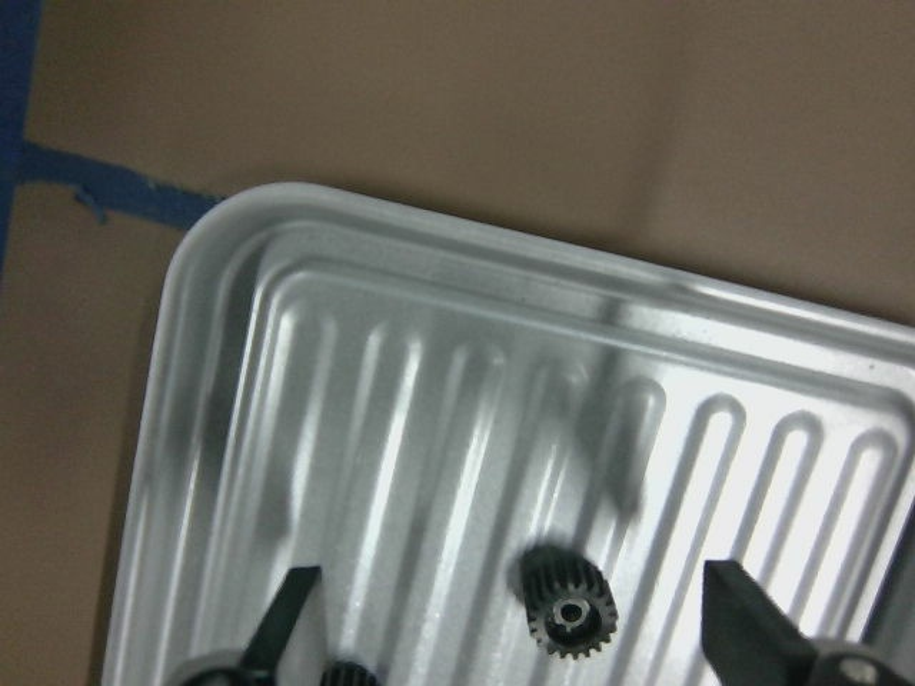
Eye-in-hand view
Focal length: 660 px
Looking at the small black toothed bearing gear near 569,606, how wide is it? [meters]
0.020 meters
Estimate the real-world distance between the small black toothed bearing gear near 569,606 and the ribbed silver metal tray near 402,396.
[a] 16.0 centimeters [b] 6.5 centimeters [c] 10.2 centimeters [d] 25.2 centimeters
b
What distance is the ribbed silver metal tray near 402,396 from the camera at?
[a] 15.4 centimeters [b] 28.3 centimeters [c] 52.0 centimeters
a
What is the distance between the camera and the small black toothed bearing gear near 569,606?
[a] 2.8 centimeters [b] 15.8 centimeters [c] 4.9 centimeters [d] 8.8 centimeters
b
